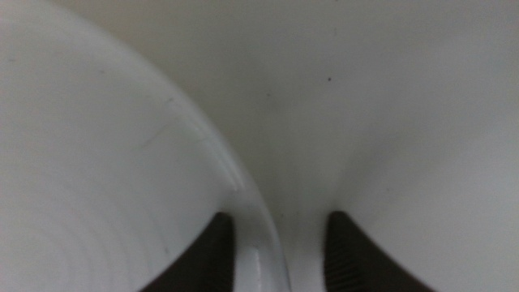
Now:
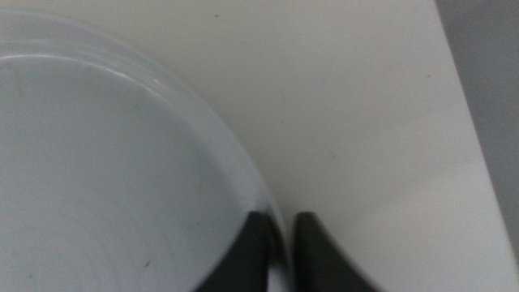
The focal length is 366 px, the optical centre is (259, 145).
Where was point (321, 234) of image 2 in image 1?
on the gripper
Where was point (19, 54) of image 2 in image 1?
out of view
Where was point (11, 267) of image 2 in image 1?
out of view
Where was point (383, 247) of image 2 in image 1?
out of view
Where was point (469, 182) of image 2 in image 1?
out of view
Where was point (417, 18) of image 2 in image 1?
out of view
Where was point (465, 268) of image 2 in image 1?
out of view
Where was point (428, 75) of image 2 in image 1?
out of view
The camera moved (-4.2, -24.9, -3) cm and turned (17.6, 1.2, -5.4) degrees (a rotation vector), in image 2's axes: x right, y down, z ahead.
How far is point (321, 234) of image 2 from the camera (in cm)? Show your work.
Same point in image 1: it moves with the camera, so can't triangulate
Estimated depth ≈ 10.1 cm
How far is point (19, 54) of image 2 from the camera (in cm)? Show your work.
Same point in image 1: out of view, so can't triangulate
Estimated depth ≈ 12.7 cm
